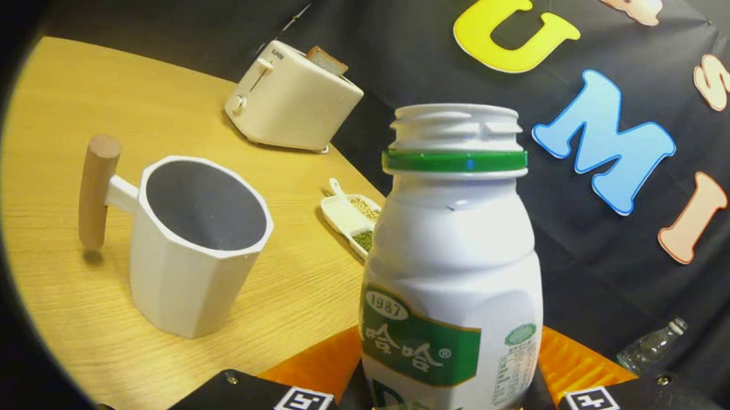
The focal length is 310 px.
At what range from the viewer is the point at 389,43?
2.542ft

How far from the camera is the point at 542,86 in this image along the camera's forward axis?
61.9 cm

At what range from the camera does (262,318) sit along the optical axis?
0.748 feet

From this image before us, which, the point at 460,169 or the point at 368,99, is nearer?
the point at 460,169

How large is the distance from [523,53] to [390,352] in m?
0.841

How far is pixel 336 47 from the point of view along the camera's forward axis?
842mm

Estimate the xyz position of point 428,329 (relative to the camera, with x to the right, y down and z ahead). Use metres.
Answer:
(0.014, 0.036, 0.070)

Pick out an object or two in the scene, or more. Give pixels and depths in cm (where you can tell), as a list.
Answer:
- white faceted cup (194,250): 12.1 cm
- wooden worktop (76,302)
- cream toaster (291,99): 46.1 cm
- small white dish (350,212): 48.2 cm
- ribbed orange coaster (572,368): 7.6 cm
- white plastic bottle (452,292): 6.8 cm

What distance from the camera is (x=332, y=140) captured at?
839 millimetres

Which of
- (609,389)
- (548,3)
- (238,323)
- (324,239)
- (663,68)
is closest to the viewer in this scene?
(609,389)

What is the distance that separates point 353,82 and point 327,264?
65.7 centimetres

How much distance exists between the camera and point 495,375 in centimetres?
7.1

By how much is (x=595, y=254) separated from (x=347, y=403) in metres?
0.746

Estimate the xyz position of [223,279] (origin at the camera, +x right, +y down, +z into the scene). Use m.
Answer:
(-0.076, 0.043, 0.146)

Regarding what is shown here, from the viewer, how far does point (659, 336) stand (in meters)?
0.215

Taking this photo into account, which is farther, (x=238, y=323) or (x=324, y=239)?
(x=324, y=239)

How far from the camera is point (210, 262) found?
0.426 ft

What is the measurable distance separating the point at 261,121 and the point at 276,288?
315 mm
